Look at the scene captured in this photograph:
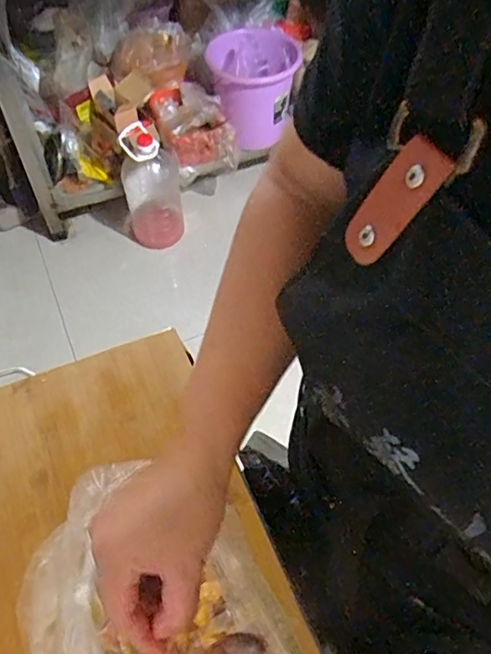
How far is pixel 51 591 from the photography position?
39.6 cm

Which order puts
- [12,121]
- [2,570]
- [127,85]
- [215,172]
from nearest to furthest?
[2,570]
[12,121]
[127,85]
[215,172]

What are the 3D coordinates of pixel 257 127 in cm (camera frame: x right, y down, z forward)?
(3.5, -58.3, 154.1)

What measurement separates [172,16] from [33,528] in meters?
1.725

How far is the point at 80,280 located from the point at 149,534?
1.333 meters

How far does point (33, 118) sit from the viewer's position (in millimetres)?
1407

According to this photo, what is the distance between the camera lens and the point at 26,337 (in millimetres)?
1470

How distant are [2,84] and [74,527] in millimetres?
1191

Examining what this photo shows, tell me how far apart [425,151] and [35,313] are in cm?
143.1

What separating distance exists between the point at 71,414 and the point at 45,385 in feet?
0.147

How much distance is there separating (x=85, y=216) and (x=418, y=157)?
1494 millimetres

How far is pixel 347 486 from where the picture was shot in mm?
380

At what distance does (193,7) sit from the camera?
5.734ft

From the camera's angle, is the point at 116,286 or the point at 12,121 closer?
the point at 12,121

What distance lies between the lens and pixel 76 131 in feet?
4.688

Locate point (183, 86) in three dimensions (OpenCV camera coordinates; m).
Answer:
(-0.184, -0.708, 1.554)

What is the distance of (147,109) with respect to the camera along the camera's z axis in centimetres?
154.9

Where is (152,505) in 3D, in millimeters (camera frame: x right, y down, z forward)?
(-55, 106, 311)

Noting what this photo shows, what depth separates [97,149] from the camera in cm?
148.5

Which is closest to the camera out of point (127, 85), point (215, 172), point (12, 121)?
point (12, 121)

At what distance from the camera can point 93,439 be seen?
52.1 centimetres

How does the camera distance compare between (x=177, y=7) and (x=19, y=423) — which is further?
(x=177, y=7)

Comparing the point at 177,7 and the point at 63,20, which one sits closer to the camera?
the point at 63,20
